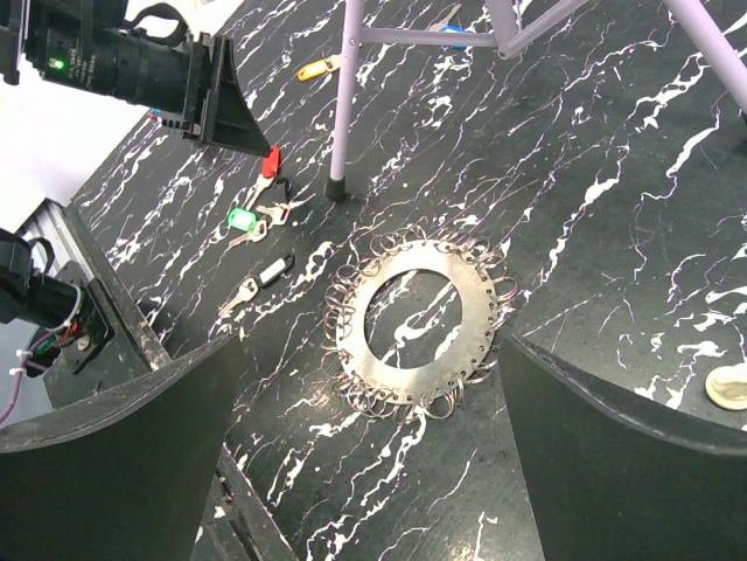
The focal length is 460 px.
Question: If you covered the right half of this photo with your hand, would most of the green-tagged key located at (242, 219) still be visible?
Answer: yes

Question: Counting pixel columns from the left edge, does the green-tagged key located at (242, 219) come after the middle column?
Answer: no

